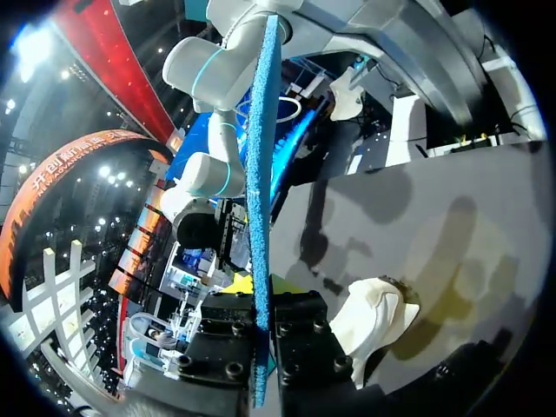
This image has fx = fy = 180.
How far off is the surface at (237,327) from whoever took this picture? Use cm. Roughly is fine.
7 cm.
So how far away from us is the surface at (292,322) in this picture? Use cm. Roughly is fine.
7 cm.
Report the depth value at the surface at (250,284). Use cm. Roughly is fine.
10 cm.
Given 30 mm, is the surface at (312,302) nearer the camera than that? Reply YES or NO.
NO.
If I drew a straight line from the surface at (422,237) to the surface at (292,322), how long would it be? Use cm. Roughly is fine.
29 cm.
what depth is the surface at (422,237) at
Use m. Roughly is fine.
0.23 m.
